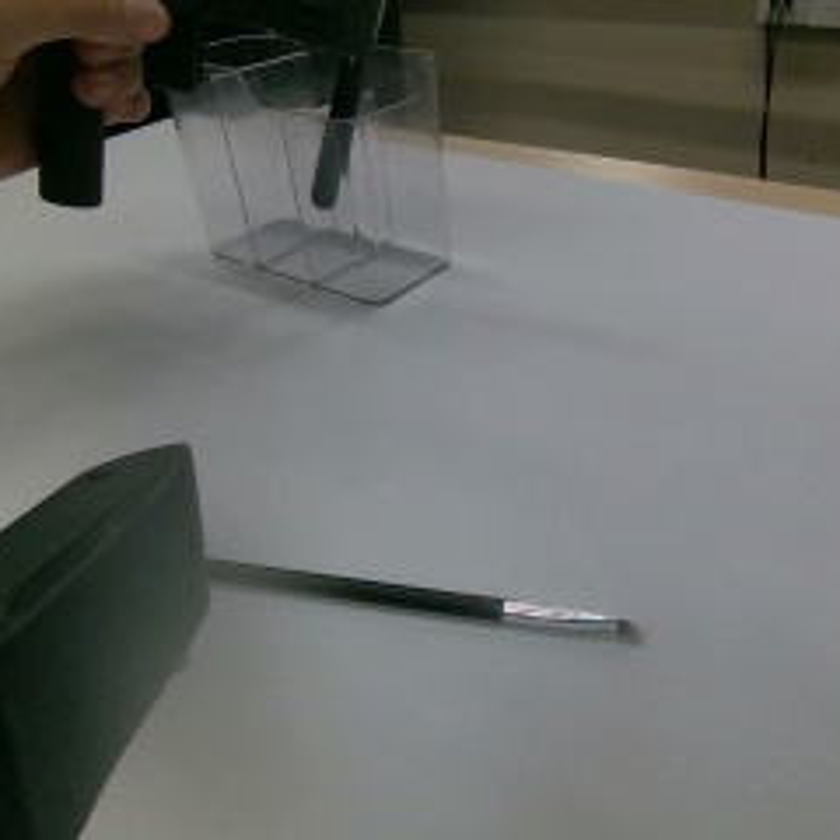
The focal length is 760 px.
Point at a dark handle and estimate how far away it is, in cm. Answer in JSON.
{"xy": [68, 124], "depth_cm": 28.2}
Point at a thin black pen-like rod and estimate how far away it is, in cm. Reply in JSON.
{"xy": [376, 593], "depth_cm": 21.5}
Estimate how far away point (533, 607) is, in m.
0.208
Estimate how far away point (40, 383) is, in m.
0.315
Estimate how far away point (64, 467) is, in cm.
26.8
